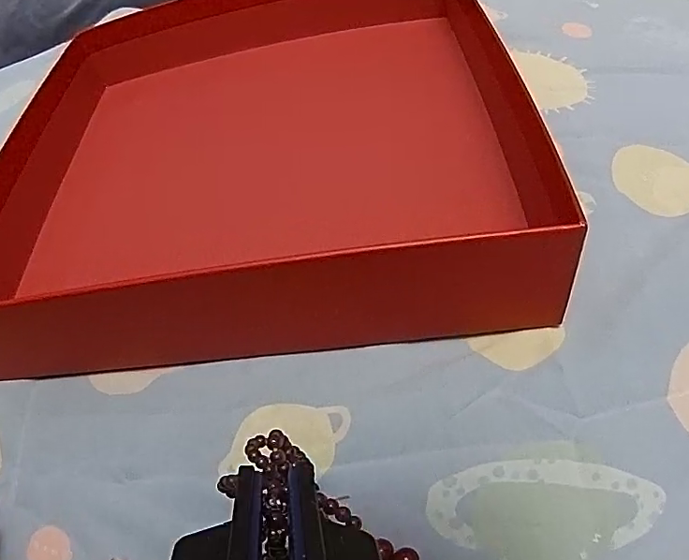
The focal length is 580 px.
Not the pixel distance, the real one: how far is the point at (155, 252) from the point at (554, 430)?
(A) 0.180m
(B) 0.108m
(A) 0.180m

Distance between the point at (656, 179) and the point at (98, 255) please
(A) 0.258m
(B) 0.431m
(A) 0.258m

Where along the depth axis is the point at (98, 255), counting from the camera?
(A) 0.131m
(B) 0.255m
(B) 0.255m

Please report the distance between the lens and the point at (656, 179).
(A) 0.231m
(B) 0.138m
(A) 0.231m

